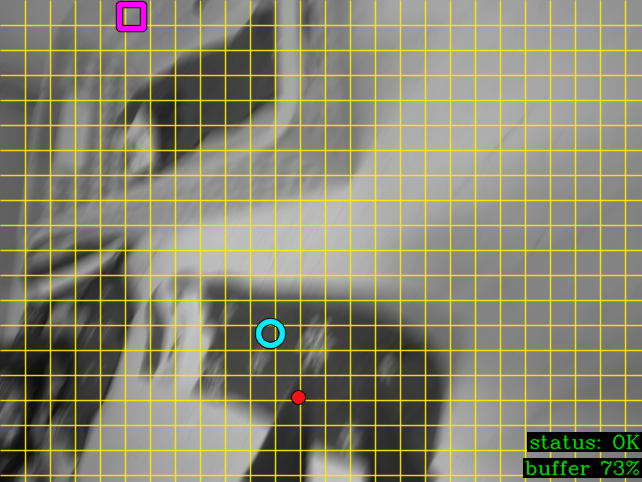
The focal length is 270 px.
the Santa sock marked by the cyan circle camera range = 186 millimeters
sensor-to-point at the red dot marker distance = 82 millimeters
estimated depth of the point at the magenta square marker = 272 millimeters
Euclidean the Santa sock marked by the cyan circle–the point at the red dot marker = 109 millimeters
